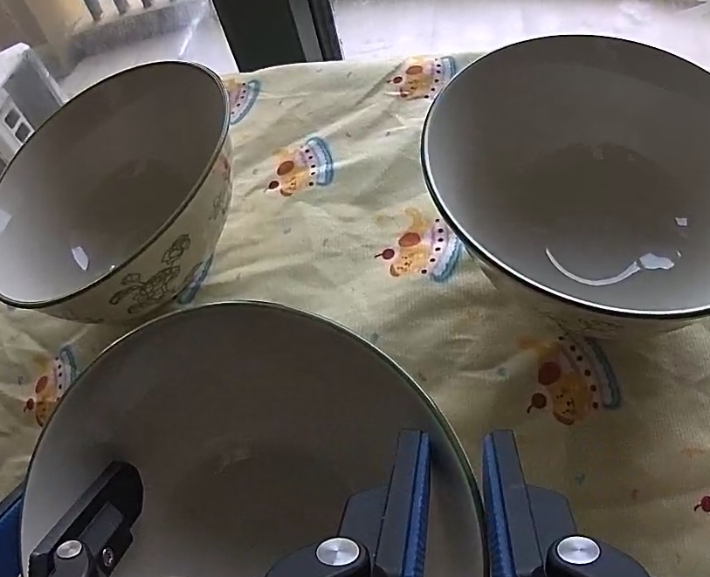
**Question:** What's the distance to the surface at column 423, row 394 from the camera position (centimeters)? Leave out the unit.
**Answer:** 11.9

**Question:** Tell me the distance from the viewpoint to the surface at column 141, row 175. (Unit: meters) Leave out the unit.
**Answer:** 0.237

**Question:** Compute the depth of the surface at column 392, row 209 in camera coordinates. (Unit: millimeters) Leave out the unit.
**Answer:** 239

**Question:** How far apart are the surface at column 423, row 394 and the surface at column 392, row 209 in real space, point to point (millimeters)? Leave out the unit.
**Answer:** 134

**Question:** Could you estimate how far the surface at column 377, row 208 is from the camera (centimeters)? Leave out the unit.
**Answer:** 24.1

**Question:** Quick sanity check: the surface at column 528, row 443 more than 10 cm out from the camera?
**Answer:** Yes.

